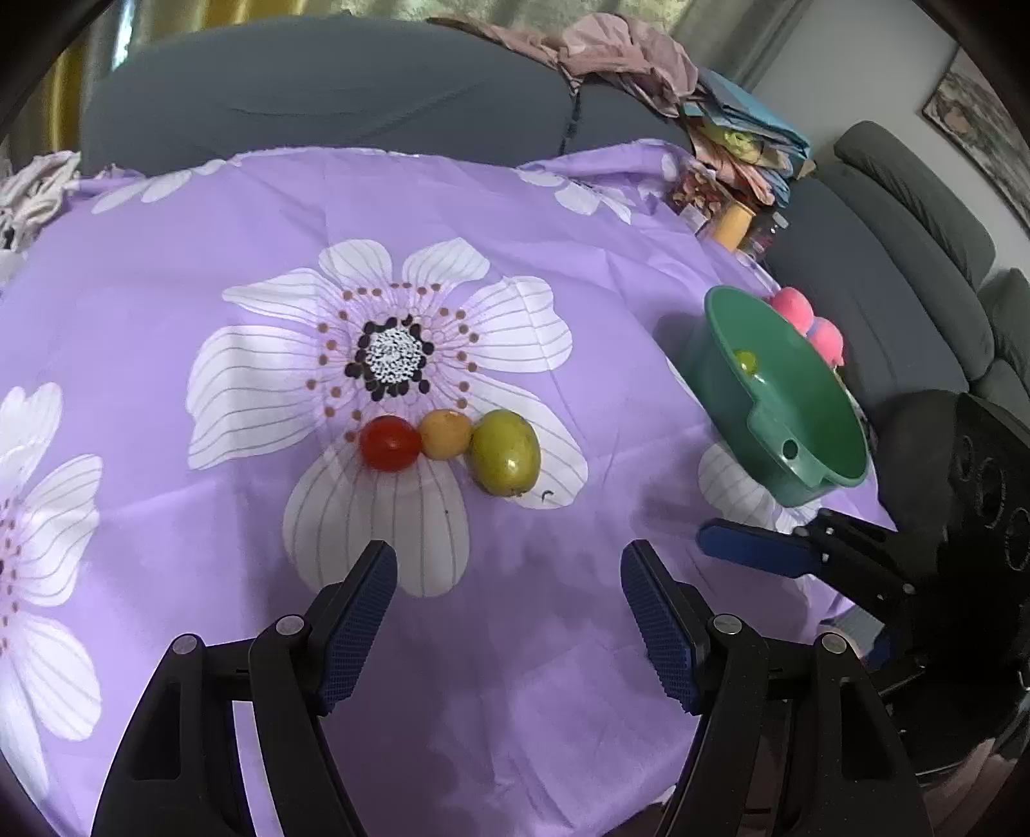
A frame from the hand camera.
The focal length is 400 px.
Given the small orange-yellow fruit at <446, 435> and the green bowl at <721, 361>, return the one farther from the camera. The green bowl, by depth.
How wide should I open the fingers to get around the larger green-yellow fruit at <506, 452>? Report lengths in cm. It measures about 3.6 centimeters.
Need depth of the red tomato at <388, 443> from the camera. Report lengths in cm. I'd say 17.4 centimeters.
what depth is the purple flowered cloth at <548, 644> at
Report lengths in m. Looks like 0.161 meters.
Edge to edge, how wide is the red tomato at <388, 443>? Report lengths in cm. I'd put it at 3.0 centimeters.
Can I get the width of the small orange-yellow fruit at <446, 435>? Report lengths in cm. I'd put it at 2.5 centimeters.
